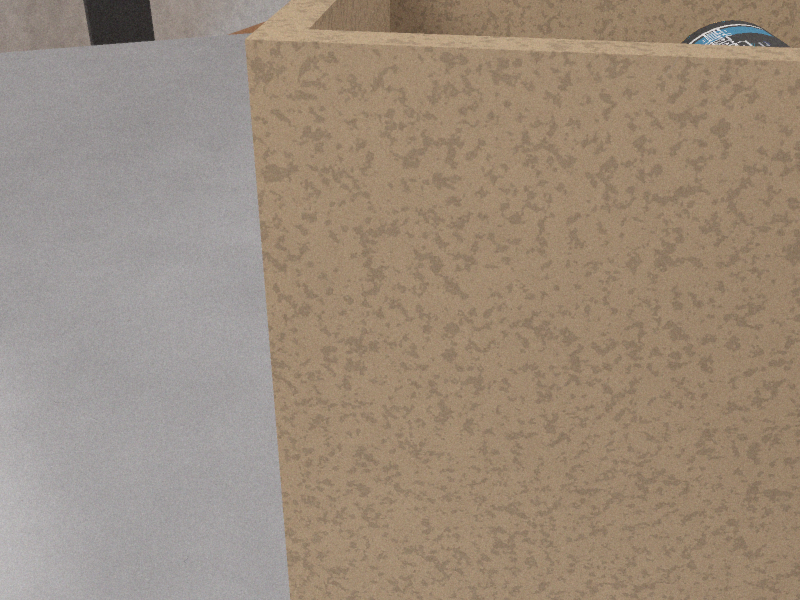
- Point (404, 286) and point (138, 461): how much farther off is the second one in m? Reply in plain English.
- Taking point (404, 286) as the reference, point (138, 461) is farther away by 0.154 m.
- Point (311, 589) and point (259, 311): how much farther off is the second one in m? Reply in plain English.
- Taking point (311, 589) as the reference, point (259, 311) is farther away by 0.203 m.
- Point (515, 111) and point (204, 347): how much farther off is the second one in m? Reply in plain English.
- Taking point (515, 111) as the reference, point (204, 347) is farther away by 0.270 m.
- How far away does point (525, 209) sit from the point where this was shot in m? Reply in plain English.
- Point (525, 209) has a depth from the camera of 0.237 m.
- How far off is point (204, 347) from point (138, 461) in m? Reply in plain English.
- Between point (138, 461) and point (204, 347), the distance is 0.100 m.
